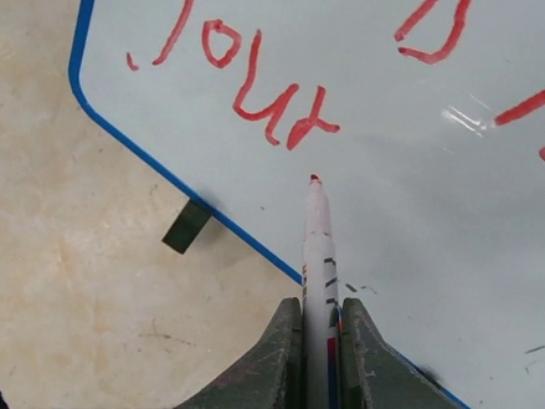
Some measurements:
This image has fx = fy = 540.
- Distance of the board at (461, 233) relative to the white marker at (317, 239) in centimeters? Format: JSON
- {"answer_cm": 8.5}
- Distance of point (65, 204) relative to point (16, 323) in centimeters? Format: JSON
- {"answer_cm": 7.2}
- Distance of point (21, 26) relative to point (173, 366) in centimeters? Format: JSON
- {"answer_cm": 20.2}
- Distance of point (365, 76) relative to point (216, 164) in centimeters? Format: JSON
- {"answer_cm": 8.9}
- The white marker at (317, 239) and point (365, 76): which one is nearer to the camera? Format: JSON
- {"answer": "white marker at (317, 239)"}
- From the camera's point of view, is the board at (461, 233) or point (65, 204) farther away? Format: JSON
- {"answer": "point (65, 204)"}
- When you look at this photo, can you tell me which of the two, point (216, 164) or point (21, 26), is positioned farther away from the camera that took it? Format: JSON
- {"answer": "point (21, 26)"}
